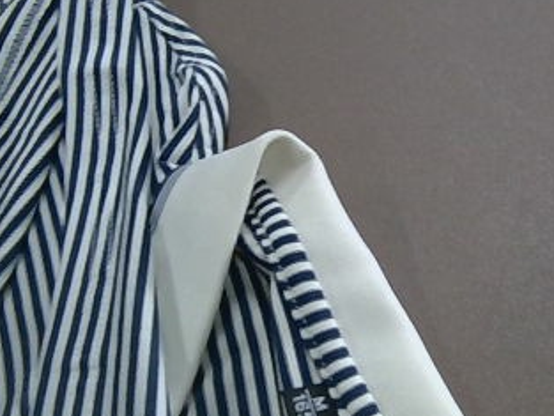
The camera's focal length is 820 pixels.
the surface at (71, 43) further from lens than the surface at (307, 177)
Answer: yep
Estimate the camera's range to the surface at (204, 138). (Unit: centimetres) Tell me briefly.
Answer: The camera sees the surface at (204, 138) at a depth of 29.7cm.
I want to know how far the surface at (418, 369) is from the camera. (Unit: centimetres) Tell me briefly.
Answer: The distance between the lens and the surface at (418, 369) is 23.0cm.
Tell me how far into the scene the surface at (400, 176) sits, measured from the camera. (Unit: centimetres) Tell me briefly.
Answer: Looking through the camera, the surface at (400, 176) is about 28.5cm away.
Looking at this photo, what's the depth of the surface at (330, 216), in centimetres? Tell me briefly.
Answer: The range from the camera to the surface at (330, 216) is 26.3cm.
